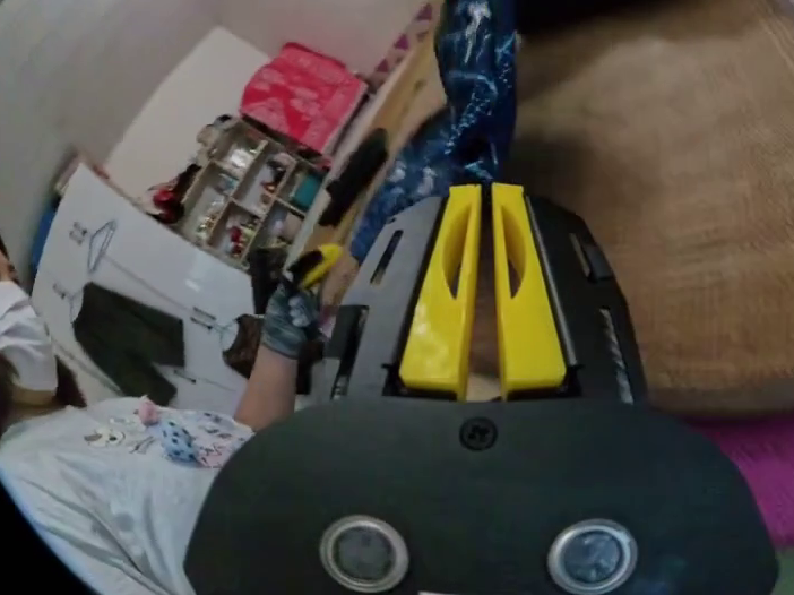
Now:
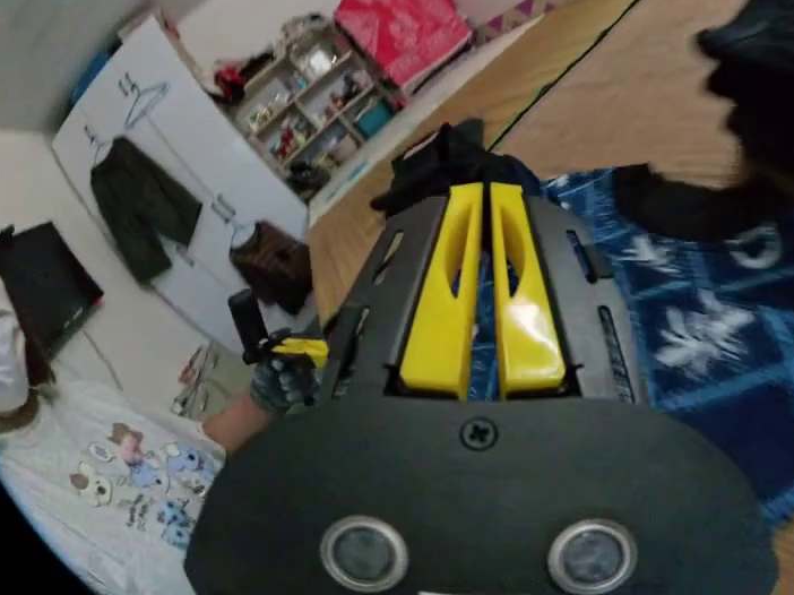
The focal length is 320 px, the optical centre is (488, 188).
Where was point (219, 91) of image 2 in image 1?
[162, 211]
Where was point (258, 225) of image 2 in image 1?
[240, 321]
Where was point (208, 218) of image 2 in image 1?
[192, 332]
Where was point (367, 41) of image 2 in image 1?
[276, 123]
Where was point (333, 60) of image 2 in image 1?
[252, 152]
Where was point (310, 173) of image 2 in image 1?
[270, 255]
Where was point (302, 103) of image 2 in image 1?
[239, 199]
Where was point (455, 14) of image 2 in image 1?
[345, 73]
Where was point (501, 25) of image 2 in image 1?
[388, 66]
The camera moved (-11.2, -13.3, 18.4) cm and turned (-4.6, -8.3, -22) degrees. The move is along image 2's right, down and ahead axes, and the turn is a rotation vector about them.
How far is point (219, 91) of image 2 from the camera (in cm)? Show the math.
Same point in image 1: (162, 211)
Lens distortion: too large to triangulate
Estimated depth ≈ 175.3 cm
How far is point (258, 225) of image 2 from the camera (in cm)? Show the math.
Same point in image 1: (240, 321)
Lens distortion: too large to triangulate
Estimated depth ≈ 180.1 cm
